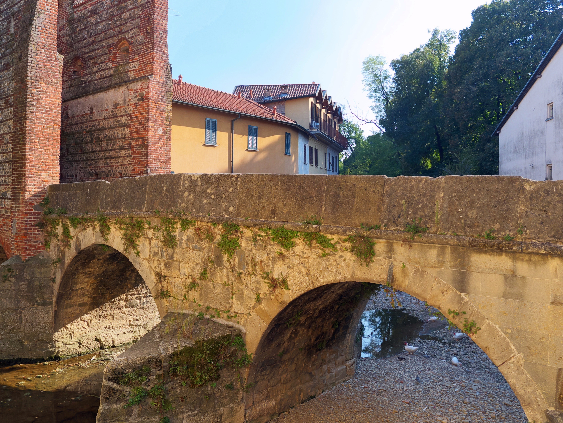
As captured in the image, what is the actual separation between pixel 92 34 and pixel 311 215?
977 cm

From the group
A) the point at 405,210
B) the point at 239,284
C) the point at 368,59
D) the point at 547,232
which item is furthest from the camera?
the point at 368,59

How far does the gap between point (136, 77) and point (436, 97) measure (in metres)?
24.5

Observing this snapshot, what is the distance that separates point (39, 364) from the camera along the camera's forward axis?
9.45 meters

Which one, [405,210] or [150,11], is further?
[150,11]

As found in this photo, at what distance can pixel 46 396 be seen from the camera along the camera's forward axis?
819 centimetres

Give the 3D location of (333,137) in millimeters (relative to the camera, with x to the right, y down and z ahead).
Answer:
(3694, -5320, 32430)

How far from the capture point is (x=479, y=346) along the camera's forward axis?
440 cm

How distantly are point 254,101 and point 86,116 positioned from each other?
16.9 m

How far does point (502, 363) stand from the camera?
431 cm

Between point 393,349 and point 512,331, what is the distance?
23.1ft

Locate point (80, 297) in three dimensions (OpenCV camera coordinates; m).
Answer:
(-4.60, 1.97, 10.05)

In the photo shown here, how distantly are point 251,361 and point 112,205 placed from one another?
3923 mm

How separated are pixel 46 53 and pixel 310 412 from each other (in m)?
9.19

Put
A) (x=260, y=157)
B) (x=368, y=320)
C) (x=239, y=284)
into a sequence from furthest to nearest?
1. (x=260, y=157)
2. (x=368, y=320)
3. (x=239, y=284)

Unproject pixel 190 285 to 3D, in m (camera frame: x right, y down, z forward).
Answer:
(-1.39, 1.13, 6.82)

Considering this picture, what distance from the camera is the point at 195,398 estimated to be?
597cm

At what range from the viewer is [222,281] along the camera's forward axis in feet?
21.0

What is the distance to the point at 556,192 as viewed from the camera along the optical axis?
159 inches

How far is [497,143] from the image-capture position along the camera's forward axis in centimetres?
2463

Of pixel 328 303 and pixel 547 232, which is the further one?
pixel 328 303

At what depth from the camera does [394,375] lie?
9.13 metres

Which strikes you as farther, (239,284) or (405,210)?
(239,284)
